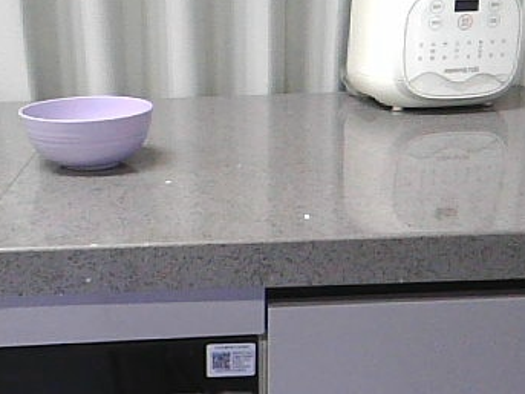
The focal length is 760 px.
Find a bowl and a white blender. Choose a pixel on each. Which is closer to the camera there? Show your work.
Bowl: pixel (86, 134), depth: about 70.7 cm
White blender: pixel (433, 42), depth: about 92.7 cm
Comparison: 70.7 < 92.7
Closer to the camera: bowl
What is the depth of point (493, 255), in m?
0.576
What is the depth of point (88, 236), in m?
0.579
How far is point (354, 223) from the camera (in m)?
0.596
